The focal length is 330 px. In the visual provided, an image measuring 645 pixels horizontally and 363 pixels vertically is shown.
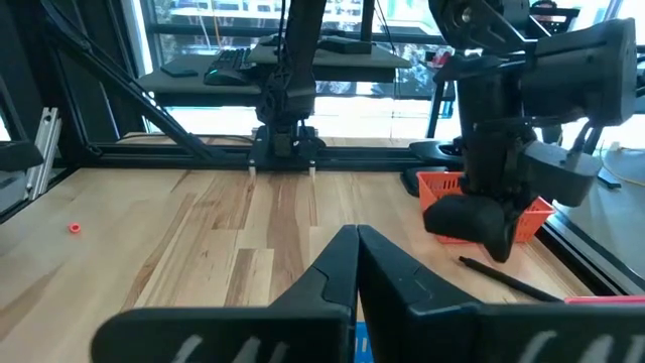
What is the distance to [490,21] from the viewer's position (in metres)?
0.30

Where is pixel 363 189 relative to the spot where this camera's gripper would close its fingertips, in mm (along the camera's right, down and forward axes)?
(49, -7, 443)

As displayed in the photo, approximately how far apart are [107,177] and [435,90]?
2577mm

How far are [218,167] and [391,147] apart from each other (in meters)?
0.34

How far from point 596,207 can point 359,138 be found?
2.39m

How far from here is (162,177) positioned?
21.75 inches

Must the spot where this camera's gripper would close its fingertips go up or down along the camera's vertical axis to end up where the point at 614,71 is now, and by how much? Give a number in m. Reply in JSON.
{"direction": "up", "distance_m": 0.104}

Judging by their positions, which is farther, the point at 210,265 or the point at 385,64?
the point at 385,64

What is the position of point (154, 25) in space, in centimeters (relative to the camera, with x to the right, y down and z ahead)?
(-174.2, -156.9, 324.5)

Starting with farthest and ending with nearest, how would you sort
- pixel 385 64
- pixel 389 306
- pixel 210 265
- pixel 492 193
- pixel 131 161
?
1. pixel 385 64
2. pixel 131 161
3. pixel 210 265
4. pixel 492 193
5. pixel 389 306

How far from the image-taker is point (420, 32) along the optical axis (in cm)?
327.4

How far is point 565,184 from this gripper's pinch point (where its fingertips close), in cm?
24.8

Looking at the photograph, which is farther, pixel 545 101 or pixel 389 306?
pixel 545 101

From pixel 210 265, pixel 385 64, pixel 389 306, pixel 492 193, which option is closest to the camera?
pixel 389 306

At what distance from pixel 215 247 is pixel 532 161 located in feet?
1.17

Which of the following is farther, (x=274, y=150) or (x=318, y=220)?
(x=274, y=150)

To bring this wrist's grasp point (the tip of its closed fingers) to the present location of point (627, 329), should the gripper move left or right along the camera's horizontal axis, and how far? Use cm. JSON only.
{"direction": "right", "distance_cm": 2.1}

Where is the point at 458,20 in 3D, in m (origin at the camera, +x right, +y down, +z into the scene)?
(0.126, -0.156, 0.313)

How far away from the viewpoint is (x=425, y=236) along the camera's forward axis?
0.45m

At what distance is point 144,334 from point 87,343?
33.7 centimetres

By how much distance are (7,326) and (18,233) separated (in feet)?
0.54

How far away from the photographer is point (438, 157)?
0.54 metres

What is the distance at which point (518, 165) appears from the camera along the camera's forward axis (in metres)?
0.30

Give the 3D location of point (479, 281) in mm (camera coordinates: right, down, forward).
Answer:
(174, 115, 373)

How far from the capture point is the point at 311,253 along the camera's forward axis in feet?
1.32

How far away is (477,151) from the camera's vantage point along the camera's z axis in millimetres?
328

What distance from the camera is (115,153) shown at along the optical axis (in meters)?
0.59
